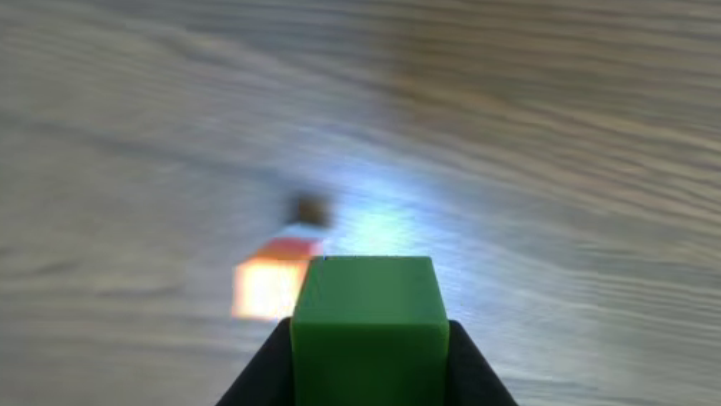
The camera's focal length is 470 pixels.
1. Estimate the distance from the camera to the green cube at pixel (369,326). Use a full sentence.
The distance from the camera to the green cube at pixel (369,326) is 8 cm.
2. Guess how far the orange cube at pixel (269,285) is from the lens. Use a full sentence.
In camera coordinates, the orange cube at pixel (269,285) has a depth of 23 cm.
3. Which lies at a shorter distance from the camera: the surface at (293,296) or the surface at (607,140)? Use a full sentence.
The nearer to the camera, of the surface at (293,296) and the surface at (607,140), is the surface at (293,296).
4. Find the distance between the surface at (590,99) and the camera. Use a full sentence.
In camera coordinates, the surface at (590,99) has a depth of 26 cm.
